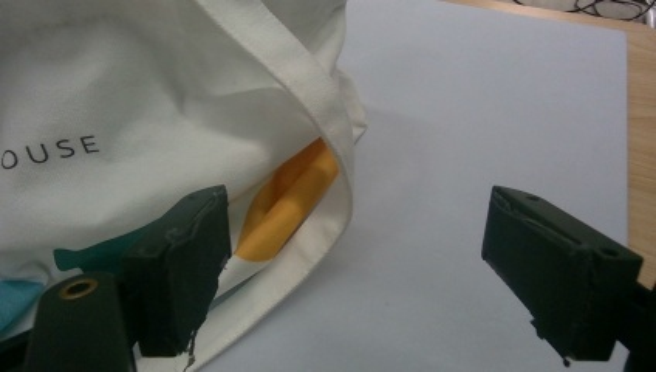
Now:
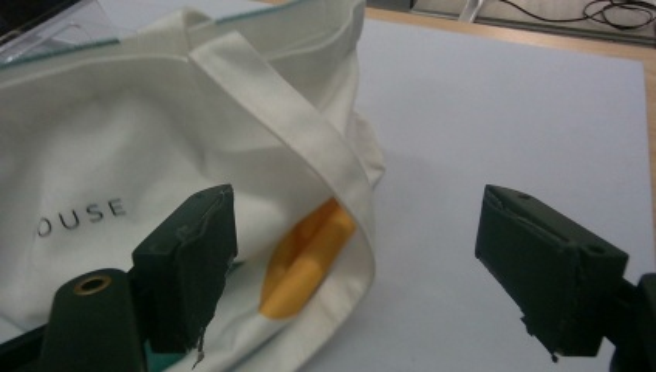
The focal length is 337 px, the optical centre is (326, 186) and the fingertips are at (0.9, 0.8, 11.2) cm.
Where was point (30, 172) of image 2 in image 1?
out of view
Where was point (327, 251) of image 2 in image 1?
[308, 195]
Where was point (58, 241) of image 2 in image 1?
[24, 174]
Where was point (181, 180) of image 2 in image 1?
[159, 122]
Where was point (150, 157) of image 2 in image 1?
[126, 94]
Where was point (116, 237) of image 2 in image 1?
[89, 175]
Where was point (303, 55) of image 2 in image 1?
out of view
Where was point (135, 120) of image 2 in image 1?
[110, 52]
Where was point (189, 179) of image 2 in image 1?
[168, 120]
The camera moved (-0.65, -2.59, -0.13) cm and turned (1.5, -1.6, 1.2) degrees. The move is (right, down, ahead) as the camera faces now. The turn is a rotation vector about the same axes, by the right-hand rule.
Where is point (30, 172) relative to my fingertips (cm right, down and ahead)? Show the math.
In image 1: out of view, so can't triangulate
Depth by eye ~ 16.0 cm
Right of the camera ~ -14.2 cm
Down from the camera ~ -0.7 cm
From the fingertips = (right, down, depth) - fingertips = (-14.2, -0.7, 16.0) - (0.9, 0.8, 11.2) = (-15.1, -1.5, 4.8) cm
Between the fingers? no
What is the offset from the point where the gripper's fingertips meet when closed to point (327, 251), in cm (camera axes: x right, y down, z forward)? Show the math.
In image 1: (308, 195)
Lens distortion: small
With the camera's turn undone = (308, 195) rotated by (-1.5, 1.6, -1.2) degrees = (318, 204)
Parallax in y = 204 - 251 = -47 px
Pixels from centre = 204 - 186 = 18 px
Depth = (focal length * move down - pixels from centre * move ahead) / parallax = (337 * (-2.59) - 18 * (-0.13)) / (-47) = (-872.83 - (-2.34)) / (-47) = -870.49 / (-47) = 18.5 cm
Right of the camera = (x - centre x) * depth / focal length = (327 - 326) * 18.5 / 337 = 0.1 cm
Down from the camera = (y - centre y) * depth / focal length = (251 - 186) * 18.5 / 337 = 3.6 cm
From the fingertips = (right, down, depth) - fingertips = (0.1, 3.6, 18.5) - (0.9, 0.8, 11.2) = (-0.8, 2.8, 7.3) cm
Between the fingers? no
